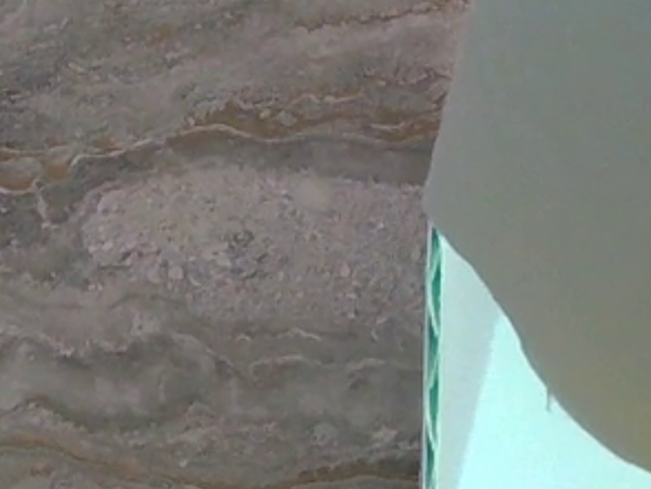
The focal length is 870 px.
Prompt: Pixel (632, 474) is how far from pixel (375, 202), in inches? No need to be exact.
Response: ~4 inches

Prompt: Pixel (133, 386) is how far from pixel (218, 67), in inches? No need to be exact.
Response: ~4 inches

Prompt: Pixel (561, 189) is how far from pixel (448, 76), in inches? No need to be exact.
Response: ~9 inches

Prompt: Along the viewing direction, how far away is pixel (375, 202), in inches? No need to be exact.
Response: ~10 inches

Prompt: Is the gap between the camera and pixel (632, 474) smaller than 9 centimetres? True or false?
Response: False

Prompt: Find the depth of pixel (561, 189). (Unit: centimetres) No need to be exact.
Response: ~7 centimetres

